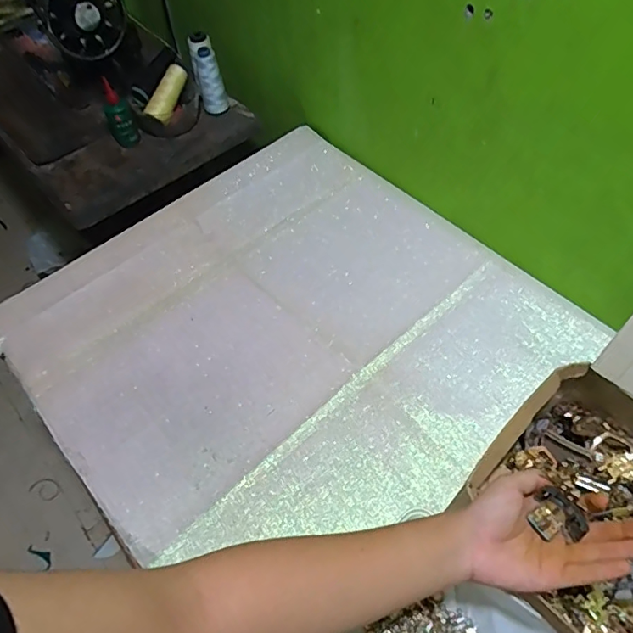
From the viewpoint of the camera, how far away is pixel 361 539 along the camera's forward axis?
0.366m

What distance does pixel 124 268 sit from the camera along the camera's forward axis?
0.740 m

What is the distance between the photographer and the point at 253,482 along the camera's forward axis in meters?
0.561

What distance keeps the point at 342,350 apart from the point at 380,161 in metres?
0.374

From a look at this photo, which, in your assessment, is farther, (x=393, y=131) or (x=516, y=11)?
(x=393, y=131)

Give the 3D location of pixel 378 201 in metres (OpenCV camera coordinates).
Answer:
(0.097, -0.182, 0.793)

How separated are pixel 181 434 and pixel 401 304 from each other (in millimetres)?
331

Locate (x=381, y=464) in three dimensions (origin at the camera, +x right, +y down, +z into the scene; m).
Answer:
(0.073, 0.167, 0.565)

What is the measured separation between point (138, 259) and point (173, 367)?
0.656 ft

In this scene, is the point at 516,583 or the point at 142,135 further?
the point at 142,135

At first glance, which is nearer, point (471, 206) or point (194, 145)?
point (471, 206)

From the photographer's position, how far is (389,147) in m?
0.813

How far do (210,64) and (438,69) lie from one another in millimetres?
467

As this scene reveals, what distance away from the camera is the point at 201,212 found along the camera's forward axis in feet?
2.609

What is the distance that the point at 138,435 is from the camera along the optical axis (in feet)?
1.957

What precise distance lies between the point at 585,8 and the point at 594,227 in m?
0.237

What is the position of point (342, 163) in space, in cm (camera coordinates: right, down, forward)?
(4.3, -25.7, 84.3)

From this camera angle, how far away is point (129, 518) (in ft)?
1.772

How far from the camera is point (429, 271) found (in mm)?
720

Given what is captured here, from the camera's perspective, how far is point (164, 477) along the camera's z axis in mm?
565

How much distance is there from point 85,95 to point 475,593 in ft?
3.527

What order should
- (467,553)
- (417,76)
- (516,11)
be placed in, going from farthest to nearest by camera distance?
(417,76)
(516,11)
(467,553)

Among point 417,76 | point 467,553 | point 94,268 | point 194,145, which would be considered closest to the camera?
point 467,553
